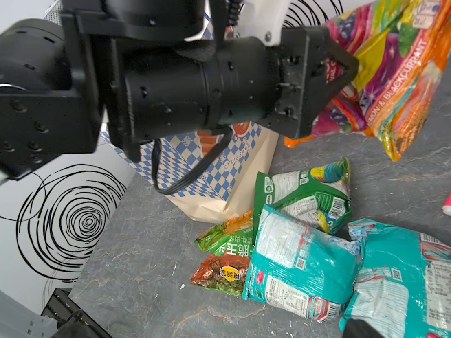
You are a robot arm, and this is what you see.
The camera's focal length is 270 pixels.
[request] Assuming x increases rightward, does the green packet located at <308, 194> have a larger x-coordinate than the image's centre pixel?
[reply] Yes
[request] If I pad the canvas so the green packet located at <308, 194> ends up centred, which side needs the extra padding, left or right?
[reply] Right
